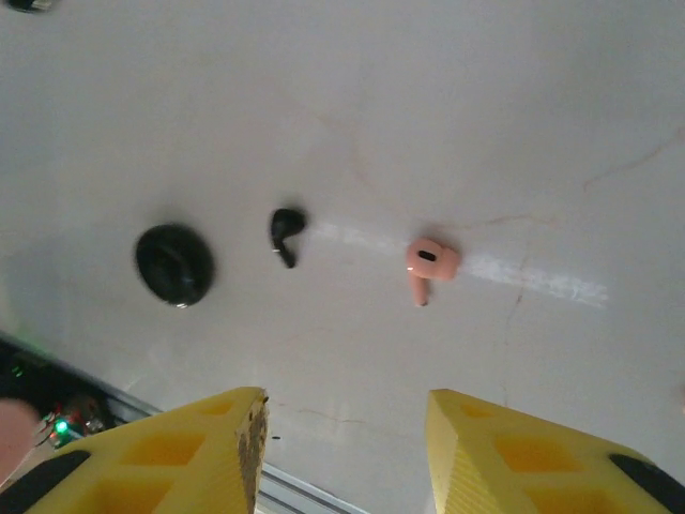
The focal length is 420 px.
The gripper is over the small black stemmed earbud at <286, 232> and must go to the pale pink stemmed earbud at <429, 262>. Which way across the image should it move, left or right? right
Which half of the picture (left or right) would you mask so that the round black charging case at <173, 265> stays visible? right
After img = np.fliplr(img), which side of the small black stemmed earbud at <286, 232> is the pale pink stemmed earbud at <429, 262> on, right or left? left
